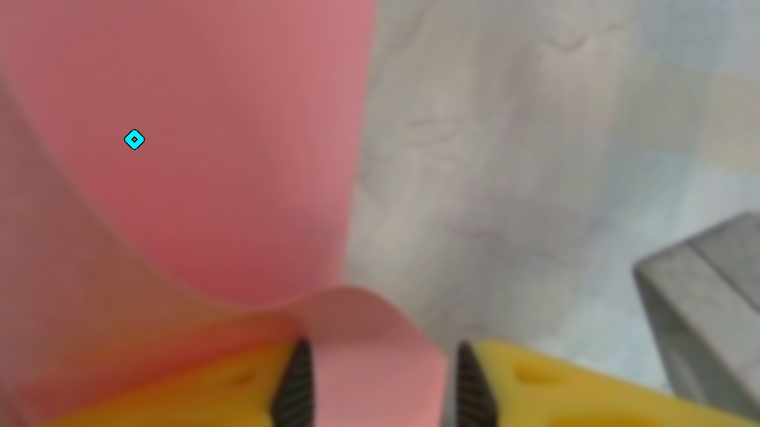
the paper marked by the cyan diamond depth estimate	7.6cm
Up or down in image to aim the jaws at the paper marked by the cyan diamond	Up
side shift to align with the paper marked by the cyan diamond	Left 2.9cm
